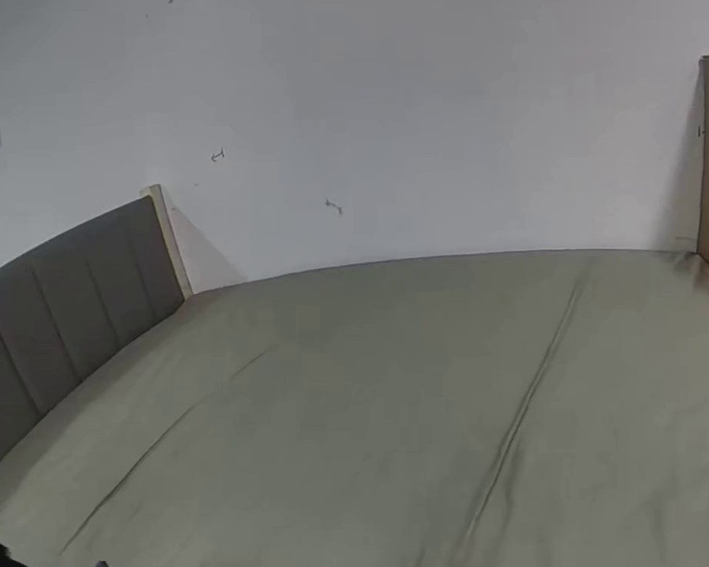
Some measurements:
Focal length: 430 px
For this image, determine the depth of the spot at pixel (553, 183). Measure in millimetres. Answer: 954 mm
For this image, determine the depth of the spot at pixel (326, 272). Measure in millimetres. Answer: 1196 mm
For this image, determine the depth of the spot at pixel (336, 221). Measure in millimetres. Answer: 1197 mm
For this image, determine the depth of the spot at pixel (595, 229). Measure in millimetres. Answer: 945 mm
